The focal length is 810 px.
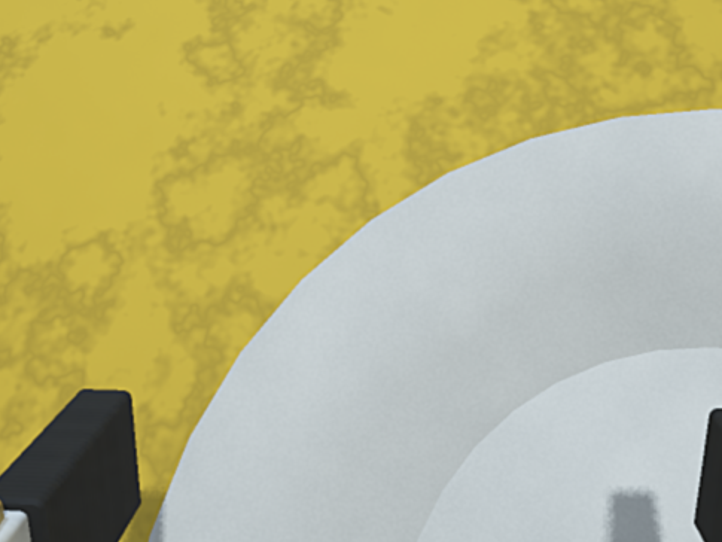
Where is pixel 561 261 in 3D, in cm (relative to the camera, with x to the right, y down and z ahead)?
(4.5, -0.2, 17.8)

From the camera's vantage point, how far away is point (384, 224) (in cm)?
17.8

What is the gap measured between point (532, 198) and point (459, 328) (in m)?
0.03

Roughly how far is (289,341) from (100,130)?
9.3 centimetres

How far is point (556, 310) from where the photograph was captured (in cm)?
17.8

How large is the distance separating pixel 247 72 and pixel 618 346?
12.3cm

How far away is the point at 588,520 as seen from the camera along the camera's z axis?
0.544ft

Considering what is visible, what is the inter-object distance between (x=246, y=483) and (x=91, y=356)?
5.9 cm

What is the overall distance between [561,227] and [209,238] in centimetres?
8.8

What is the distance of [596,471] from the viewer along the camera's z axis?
0.555 feet

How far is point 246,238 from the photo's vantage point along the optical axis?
0.676 feet

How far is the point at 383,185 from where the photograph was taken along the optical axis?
0.20 metres

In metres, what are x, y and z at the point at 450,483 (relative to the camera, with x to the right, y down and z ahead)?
(0.019, 0.046, 0.173)

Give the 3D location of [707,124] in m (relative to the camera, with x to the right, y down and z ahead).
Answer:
(0.076, -0.032, 0.174)

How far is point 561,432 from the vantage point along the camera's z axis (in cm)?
17.3

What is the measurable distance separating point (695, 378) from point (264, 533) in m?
0.10

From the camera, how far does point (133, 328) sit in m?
0.20

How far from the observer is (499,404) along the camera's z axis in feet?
0.58
